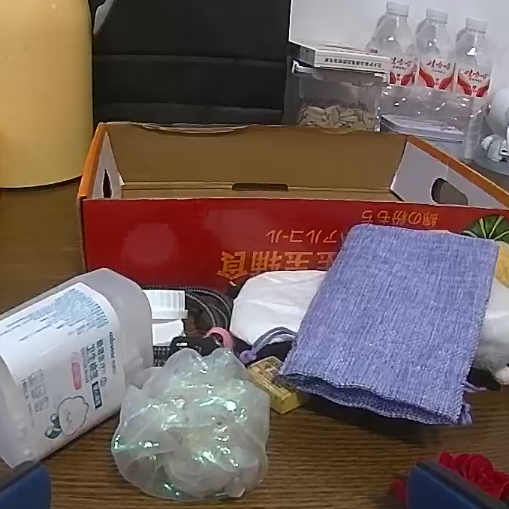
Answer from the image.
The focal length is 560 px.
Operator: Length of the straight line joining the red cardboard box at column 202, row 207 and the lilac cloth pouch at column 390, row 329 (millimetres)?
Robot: 136 millimetres
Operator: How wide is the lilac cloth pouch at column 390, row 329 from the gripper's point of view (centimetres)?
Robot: 9.0 centimetres
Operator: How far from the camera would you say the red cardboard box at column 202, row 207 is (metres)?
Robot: 0.333 metres
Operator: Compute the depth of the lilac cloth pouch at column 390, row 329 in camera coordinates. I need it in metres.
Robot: 0.272 metres
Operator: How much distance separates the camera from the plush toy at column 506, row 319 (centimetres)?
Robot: 27.5 centimetres
